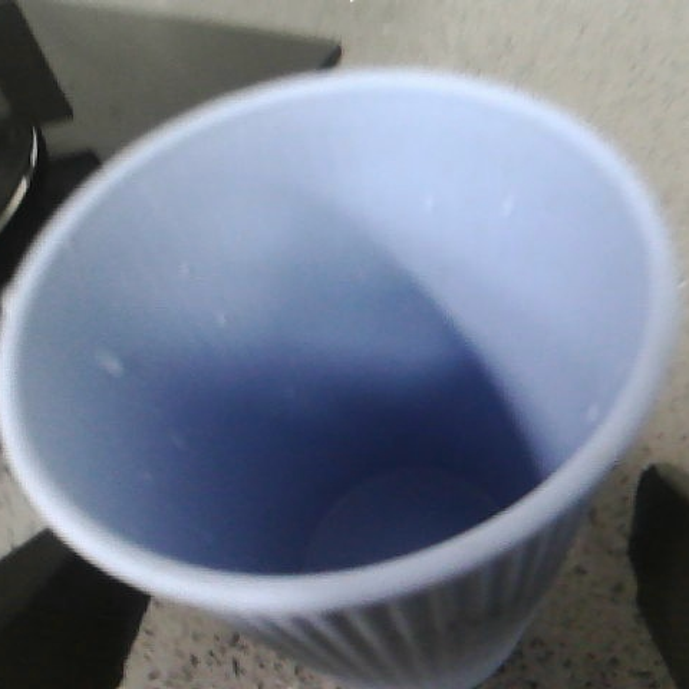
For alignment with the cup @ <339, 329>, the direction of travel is left.
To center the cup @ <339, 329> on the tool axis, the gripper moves 1.2 centimeters left and 2.2 centimeters up.
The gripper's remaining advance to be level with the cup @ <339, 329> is 3.1 centimeters.
